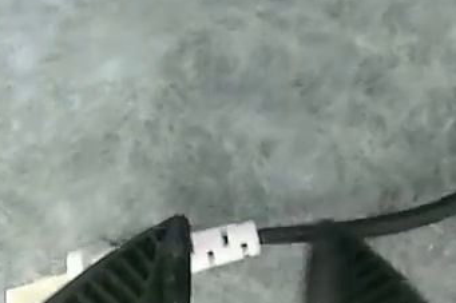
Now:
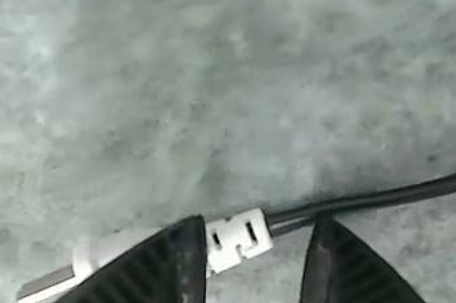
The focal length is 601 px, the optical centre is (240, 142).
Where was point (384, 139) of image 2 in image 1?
[315, 167]
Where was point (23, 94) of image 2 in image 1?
[3, 100]
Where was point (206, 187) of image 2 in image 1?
[155, 200]
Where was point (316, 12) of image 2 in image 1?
[258, 48]
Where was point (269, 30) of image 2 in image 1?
[218, 60]
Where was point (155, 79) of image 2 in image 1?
[118, 96]
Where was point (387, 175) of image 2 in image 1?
[318, 202]
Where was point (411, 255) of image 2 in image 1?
hidden
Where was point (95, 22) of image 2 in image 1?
[72, 42]
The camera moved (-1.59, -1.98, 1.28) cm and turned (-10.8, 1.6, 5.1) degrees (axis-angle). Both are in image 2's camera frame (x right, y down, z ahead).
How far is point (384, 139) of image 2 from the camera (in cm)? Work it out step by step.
Match in image 1: (315, 167)
Lens distortion: small
Without the rotation = (315, 167) rotated by (10.8, -1.6, -5.1) degrees = (296, 47)
Shift in y = 47 - 139 = -92 px
Pixels from centre = 47 - 142 = -95 px
Depth = (focal length * move down - pixels from centre * move ahead) / shift = (601 * (-1.98) - (-95) * 1.28) / (-92) = (-1189.98 - (-121.6)) / (-92) = -1068.38 / (-92) = 11.6 cm
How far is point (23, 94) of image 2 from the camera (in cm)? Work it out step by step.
Match in image 1: (3, 100)
Lens distortion: small
Without the rotation = (3, 100) rotated by (10.8, -1.6, -5.1) degrees = (-32, 5)
Shift in y = 5 - 94 = -89 px
Pixels from centre = 5 - 142 = -137 px
Depth = (focal length * move down - pixels from centre * move ahead) / shift = (601 * (-1.98) - (-137) * 1.28) / (-89) = (-1189.98 - (-175.36)) / (-89) = -1014.62 / (-89) = 11.4 cm
